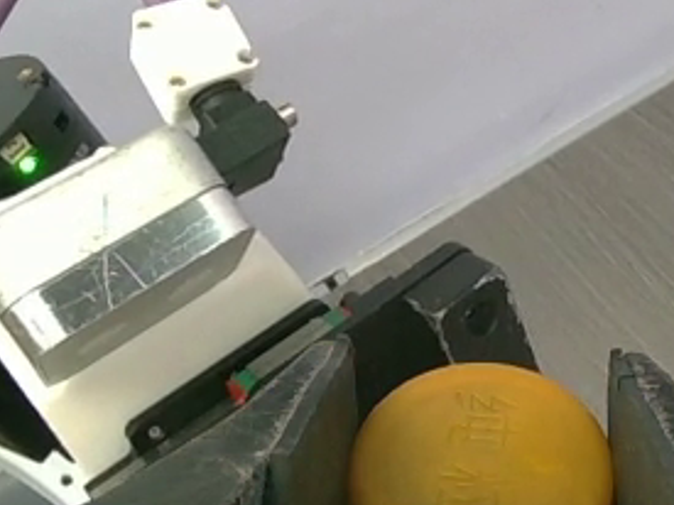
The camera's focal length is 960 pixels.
Query: The surface at (64, 413) and the surface at (28, 503): which of them is farther from the lens?
Result: surface at (28, 503)
Query: The surface at (292, 319) and the surface at (87, 123): which of them is farther from the lens?
Result: surface at (87, 123)
Query: The surface at (540, 69) and the surface at (638, 209): which of them is farther from the lens?
Result: surface at (540, 69)
